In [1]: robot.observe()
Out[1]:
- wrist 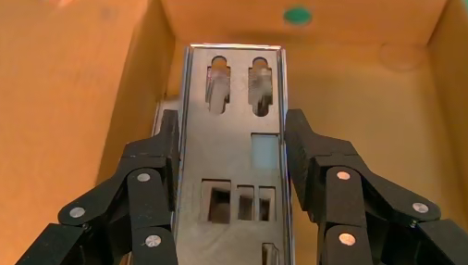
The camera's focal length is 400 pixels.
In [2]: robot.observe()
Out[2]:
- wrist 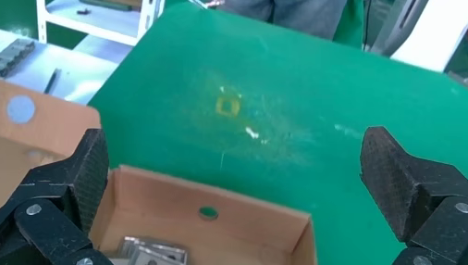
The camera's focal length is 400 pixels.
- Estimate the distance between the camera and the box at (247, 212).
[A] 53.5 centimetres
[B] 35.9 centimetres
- [B]
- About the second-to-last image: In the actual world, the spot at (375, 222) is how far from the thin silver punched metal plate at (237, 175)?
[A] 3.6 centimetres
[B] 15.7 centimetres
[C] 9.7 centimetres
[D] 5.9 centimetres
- [D]
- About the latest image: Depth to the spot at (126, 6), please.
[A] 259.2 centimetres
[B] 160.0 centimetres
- [B]
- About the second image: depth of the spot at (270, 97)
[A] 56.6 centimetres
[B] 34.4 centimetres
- [A]
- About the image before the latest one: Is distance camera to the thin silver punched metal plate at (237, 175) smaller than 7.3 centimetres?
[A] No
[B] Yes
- [A]
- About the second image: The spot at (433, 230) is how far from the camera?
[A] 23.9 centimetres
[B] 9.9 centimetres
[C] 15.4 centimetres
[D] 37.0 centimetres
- [B]
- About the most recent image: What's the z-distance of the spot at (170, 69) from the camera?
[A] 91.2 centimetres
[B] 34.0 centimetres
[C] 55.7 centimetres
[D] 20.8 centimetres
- [C]
